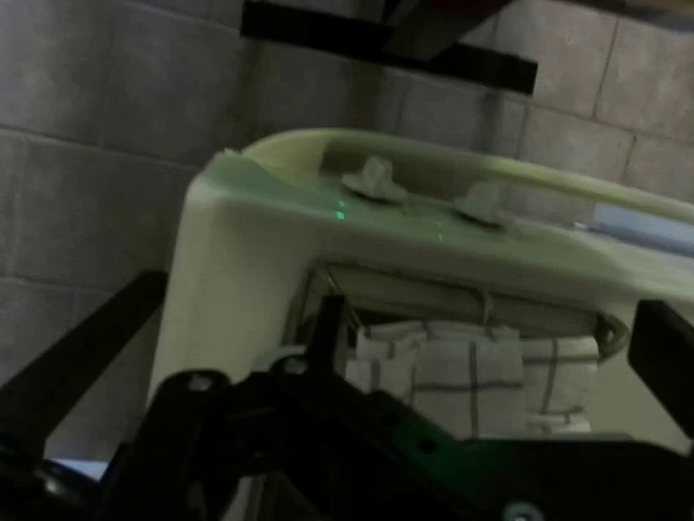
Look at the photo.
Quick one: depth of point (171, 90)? 1115 millimeters
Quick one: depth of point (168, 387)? 108 millimeters
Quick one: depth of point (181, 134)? 1136 millimeters
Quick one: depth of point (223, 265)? 324 millimeters
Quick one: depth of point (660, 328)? 136 millimeters
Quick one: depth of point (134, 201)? 1157 millimeters
